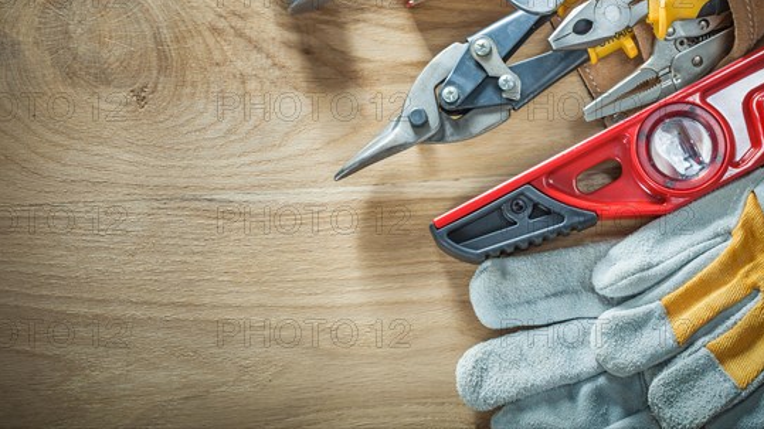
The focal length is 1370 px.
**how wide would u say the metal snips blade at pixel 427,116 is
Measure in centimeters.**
3.4cm

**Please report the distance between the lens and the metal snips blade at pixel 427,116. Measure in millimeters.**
752mm

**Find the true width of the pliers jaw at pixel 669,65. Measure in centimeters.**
2.9cm

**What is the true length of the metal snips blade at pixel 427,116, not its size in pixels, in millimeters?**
103mm

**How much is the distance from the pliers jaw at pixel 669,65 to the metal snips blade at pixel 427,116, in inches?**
5.5in

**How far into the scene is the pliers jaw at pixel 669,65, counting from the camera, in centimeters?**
76.6cm

